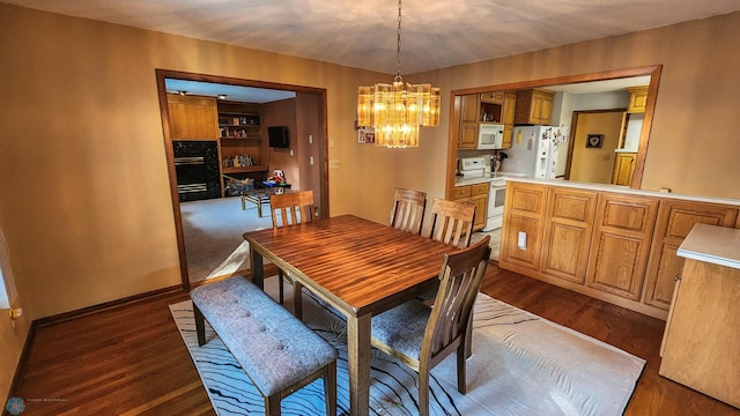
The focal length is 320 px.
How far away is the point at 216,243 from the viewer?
171 inches

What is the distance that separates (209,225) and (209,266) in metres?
1.82

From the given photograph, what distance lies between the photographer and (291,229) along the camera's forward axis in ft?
8.41

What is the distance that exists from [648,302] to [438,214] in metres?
1.93

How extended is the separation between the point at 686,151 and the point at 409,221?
2.23m

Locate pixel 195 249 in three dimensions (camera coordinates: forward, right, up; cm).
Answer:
(414, -228, -54)

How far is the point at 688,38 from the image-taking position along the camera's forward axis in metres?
2.40

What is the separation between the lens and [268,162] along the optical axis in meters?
8.69

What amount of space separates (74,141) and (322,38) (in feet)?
7.07

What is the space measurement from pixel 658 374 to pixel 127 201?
4.14m

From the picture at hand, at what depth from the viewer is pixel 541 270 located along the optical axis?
3.31 m

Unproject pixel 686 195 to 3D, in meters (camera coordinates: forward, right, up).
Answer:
(2.44, 2.43, 0.09)

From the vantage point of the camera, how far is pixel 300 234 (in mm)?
2445

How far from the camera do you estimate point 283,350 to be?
58.8 inches

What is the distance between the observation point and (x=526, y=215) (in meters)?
3.36

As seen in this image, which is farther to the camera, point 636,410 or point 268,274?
point 268,274

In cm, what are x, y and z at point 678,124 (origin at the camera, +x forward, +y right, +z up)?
(251, 244, 66)

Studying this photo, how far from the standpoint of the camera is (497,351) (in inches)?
87.1

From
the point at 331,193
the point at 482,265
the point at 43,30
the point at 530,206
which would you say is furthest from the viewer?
the point at 331,193

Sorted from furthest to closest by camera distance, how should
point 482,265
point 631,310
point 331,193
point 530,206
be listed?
point 331,193
point 530,206
point 631,310
point 482,265

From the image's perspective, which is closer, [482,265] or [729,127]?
[482,265]

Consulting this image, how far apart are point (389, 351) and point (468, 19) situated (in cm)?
237

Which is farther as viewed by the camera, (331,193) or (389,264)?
(331,193)
